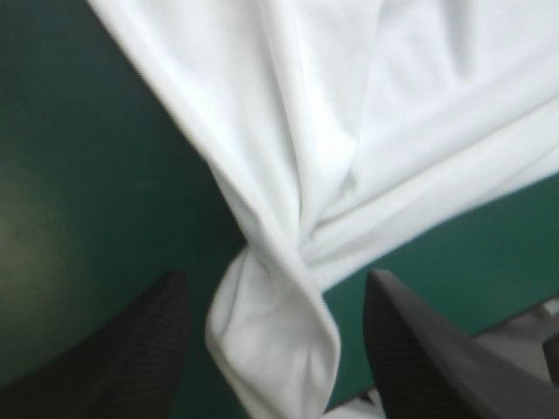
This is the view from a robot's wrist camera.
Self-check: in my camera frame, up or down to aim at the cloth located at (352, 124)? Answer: Up
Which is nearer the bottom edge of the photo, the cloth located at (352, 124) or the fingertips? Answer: The fingertips
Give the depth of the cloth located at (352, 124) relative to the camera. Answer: Roughly 179 mm
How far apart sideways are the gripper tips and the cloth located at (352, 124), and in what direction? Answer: Right: 31 mm
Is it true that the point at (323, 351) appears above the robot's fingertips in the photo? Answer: No
